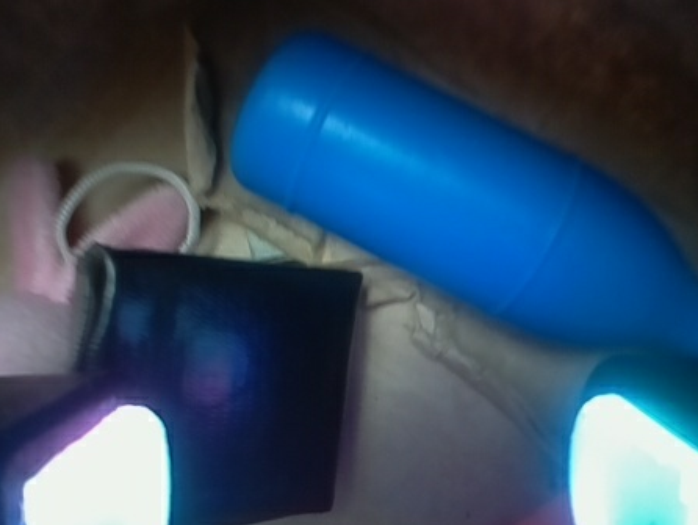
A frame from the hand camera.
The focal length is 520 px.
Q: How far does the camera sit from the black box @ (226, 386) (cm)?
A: I'd say 8.0 cm.
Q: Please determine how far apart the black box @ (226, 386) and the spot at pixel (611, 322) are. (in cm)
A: ~6.3 cm
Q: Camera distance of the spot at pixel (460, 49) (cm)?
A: The camera is 10.9 cm from the spot at pixel (460, 49).
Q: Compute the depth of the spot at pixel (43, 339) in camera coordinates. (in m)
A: 0.086 m or so.
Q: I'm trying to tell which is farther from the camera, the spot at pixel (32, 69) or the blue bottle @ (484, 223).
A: The spot at pixel (32, 69) is further away.
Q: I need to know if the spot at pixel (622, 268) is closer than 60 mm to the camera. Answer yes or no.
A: no
